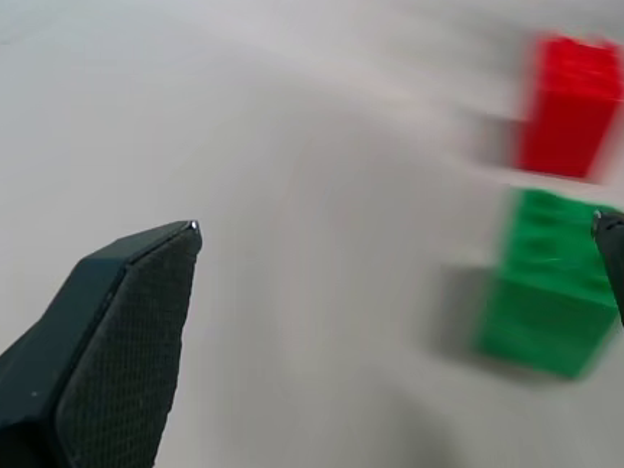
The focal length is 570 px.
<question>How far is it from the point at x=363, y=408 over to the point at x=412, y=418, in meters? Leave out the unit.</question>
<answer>0.012</answer>
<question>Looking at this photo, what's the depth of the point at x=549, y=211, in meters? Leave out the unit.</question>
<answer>0.140</answer>
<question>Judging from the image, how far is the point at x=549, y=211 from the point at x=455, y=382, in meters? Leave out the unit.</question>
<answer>0.049</answer>
